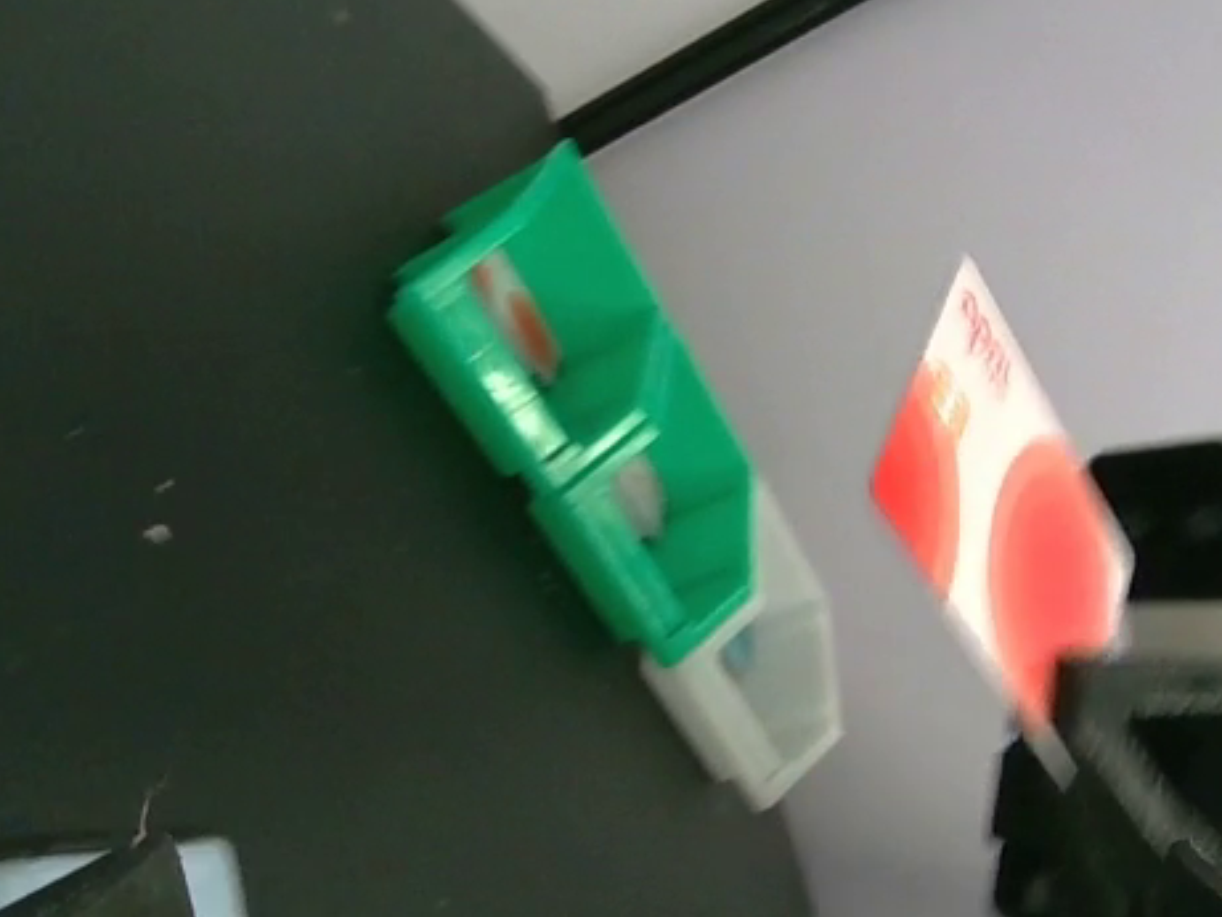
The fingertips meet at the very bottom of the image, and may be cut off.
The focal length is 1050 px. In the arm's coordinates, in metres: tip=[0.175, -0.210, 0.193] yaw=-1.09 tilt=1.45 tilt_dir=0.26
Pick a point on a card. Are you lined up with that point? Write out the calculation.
Card: pixel (984, 488)
Spot straight below the gripper: left of the picture
Error right in the picture: about 0.038 m
Error up in the picture: about 0.086 m
Picture right, in the arm's axes = (cos(yaw), sin(yaw)) = (cos(-1.09), sin(-1.09)) = (0.462, -0.887)
Picture up, in the arm's axes = (-sin(yaw), cos(yaw)) = (0.887, 0.462)
Move = error right * picture right + error up * picture up = 0.038 * (0.462, -0.887) + 0.086 * (0.887, 0.462) = (0.094, 0.006) m
Goal = tip + move = (0.175, -0.210) + (0.094, 0.006) = (0.269, -0.204) m
Distance to move = sqrt(0.094^2 + 0.006^2) = 0.094 m
Lined up (within 0.02 m)? 0.094 >= 0.02, so no
